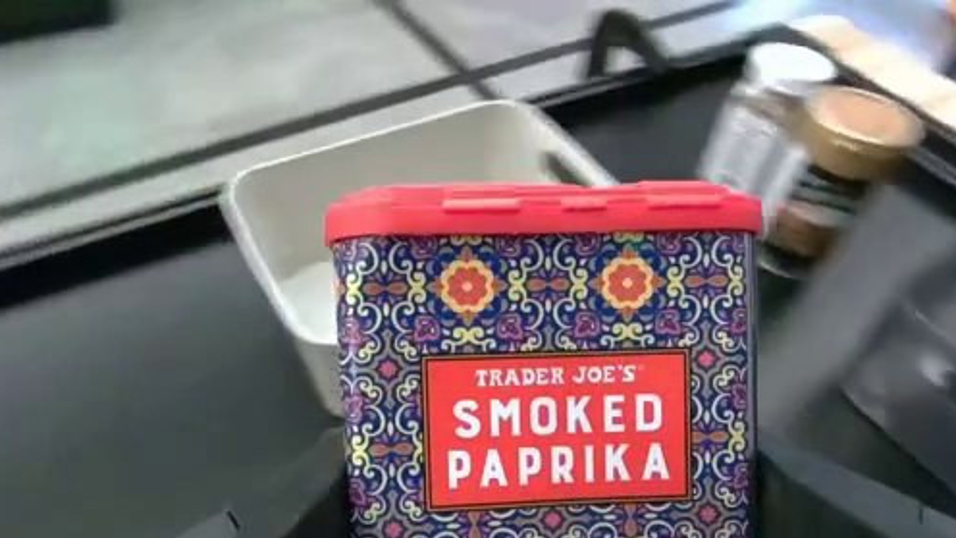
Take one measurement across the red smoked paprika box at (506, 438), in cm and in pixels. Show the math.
True size ~ 5.6 cm
Endpoints: (345, 438), (752, 438)
Size in pixels = 752 - 345 = 407 px
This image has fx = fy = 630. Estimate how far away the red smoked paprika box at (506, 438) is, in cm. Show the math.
Distance = focal length * true size / size in pixels = 630 * 5.6 / 407 = 8.7 cm
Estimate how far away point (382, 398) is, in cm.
8.3
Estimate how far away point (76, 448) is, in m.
0.321
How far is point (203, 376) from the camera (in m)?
0.353
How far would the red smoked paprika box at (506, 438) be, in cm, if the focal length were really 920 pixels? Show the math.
Distance = focal length * true size / size in pixels = 920 * 5.6 / 407 = 12.7 cm
